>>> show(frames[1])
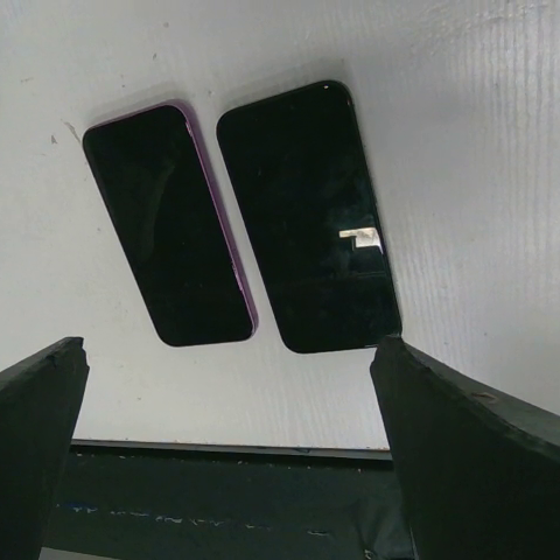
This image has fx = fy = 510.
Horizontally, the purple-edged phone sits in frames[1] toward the left.
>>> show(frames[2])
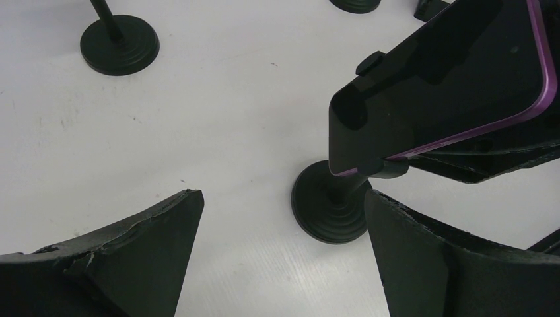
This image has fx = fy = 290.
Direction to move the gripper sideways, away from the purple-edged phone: left.
